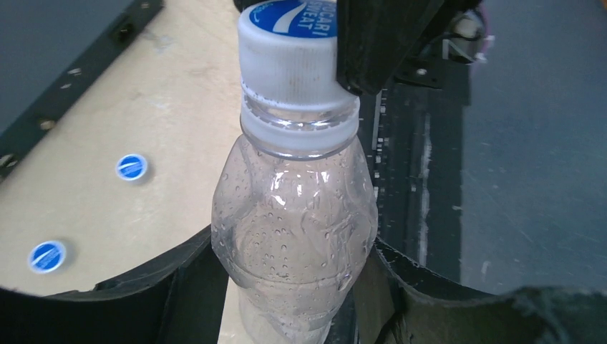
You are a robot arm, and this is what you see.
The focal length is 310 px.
Of the pair the surface at x=463, y=172 and the surface at x=94, y=276, the one farther out is the surface at x=463, y=172.
Of the pair the surface at x=469, y=249 and the surface at x=326, y=166, the one farther out is the surface at x=469, y=249.
Of the pair the surface at x=182, y=197 and the surface at x=501, y=157, the one farther out is the surface at x=501, y=157.
The camera sees the surface at x=399, y=152 at a depth of 389mm.
The distance separating the surface at x=399, y=152 and the surface at x=326, y=166 is roughly 331mm.
